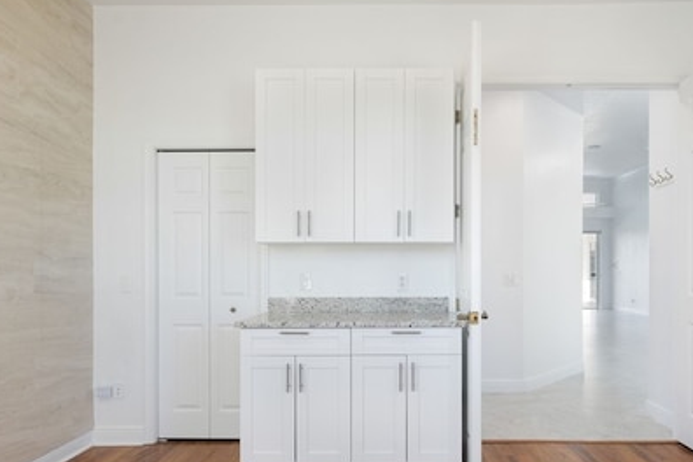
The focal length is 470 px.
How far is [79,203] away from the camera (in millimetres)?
3428

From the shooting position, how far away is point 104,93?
3.63m

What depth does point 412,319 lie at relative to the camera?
2.79 m

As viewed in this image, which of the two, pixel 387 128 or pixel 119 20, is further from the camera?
pixel 119 20

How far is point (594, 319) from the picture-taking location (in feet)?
34.6

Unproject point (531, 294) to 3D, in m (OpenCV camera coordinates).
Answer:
(1.91, 0.66, 4.58)

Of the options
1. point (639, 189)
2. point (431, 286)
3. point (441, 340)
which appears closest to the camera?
point (441, 340)

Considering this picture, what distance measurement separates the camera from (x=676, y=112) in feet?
10.6

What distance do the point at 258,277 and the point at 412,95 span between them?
1.63 meters

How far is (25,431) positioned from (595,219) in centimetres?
1318

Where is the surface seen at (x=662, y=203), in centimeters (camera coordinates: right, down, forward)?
(249, -21, 344)

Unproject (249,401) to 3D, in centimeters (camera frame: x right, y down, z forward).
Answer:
(-55, 101, 274)

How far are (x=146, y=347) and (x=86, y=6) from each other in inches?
95.2

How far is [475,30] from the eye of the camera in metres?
2.49

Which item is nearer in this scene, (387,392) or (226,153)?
(387,392)

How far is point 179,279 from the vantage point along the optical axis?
11.5 ft

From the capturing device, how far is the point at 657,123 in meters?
3.59

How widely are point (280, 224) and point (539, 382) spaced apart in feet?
10.6

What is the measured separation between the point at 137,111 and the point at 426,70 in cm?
206

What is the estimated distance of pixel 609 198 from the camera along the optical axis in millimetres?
12171

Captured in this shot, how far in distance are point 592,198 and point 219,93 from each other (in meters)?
11.6

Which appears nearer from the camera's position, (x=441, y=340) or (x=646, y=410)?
(x=441, y=340)

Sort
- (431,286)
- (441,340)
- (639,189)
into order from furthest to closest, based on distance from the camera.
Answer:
1. (639,189)
2. (431,286)
3. (441,340)
